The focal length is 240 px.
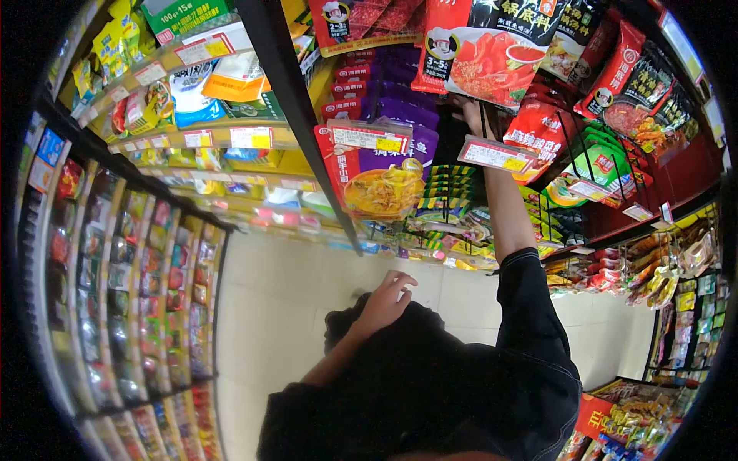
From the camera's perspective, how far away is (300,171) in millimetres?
519

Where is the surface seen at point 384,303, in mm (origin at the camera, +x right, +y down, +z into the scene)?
(15, 161, 470)

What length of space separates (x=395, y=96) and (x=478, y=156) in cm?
17.7

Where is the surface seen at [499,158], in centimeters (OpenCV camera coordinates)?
(15.3, -8.5, 25.8)

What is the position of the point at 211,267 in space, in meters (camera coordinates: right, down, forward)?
(-1.166, 0.293, 1.354)

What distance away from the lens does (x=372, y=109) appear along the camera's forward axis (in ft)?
1.184

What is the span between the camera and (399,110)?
0.352 metres

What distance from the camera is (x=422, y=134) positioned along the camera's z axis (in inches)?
13.33

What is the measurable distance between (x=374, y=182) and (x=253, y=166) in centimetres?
31.4

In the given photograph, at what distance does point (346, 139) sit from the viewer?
0.927 ft

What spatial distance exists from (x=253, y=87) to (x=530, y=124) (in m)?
0.513

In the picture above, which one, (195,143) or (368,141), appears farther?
(195,143)

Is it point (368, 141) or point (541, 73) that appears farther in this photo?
point (541, 73)

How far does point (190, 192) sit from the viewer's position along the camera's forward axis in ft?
2.687

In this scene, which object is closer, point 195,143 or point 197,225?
point 195,143

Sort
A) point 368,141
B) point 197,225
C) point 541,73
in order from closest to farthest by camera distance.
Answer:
point 368,141 → point 541,73 → point 197,225

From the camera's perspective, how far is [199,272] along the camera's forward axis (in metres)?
1.279

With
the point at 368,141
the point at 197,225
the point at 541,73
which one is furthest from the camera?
the point at 197,225

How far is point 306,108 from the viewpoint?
0.930 ft

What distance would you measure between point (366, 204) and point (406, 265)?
3.606 ft

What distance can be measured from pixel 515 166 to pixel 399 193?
9.46 inches

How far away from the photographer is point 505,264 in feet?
1.108

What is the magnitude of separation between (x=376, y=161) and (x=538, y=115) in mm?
351
